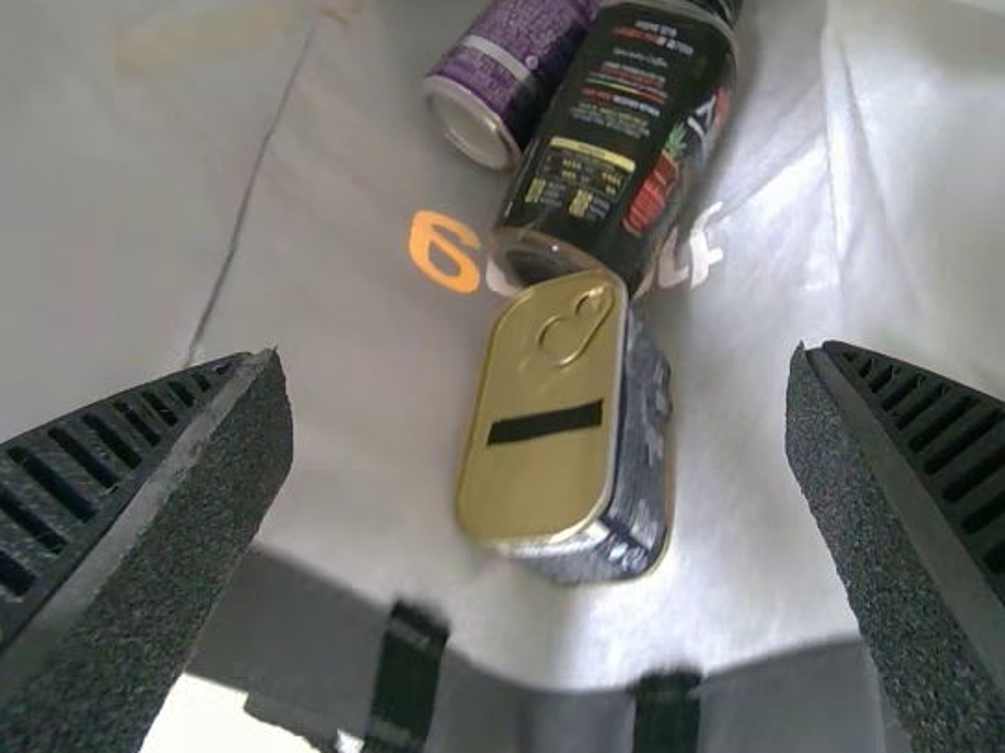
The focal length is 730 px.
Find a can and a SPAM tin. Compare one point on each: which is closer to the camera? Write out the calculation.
Can: at (553, 36), depth ≈ 32.0 cm
SPAM tin: at (538, 431), depth ≈ 25.0 cm
Compare the depths: 25.0 < 32.0
Answer: SPAM tin
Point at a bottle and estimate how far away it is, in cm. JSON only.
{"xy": [609, 134], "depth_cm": 28.2}
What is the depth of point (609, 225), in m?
0.269
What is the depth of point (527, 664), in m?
0.247
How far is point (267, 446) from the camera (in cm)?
10.7
